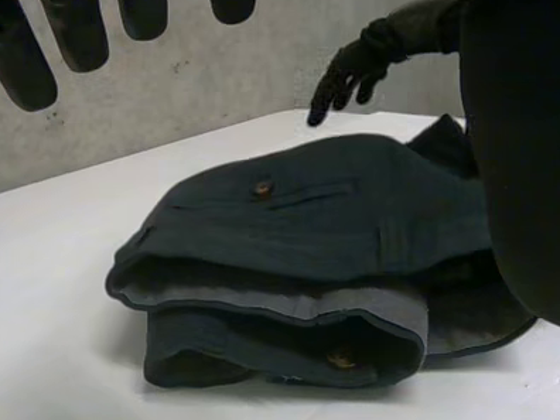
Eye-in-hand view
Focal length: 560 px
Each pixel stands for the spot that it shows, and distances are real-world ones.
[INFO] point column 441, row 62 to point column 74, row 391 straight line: 49.9 in
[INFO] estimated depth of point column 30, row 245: 19.0 in
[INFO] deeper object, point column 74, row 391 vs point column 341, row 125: point column 341, row 125
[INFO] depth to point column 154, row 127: 31.8 in
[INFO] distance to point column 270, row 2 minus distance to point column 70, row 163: 8.0 in
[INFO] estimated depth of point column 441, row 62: 53.6 in
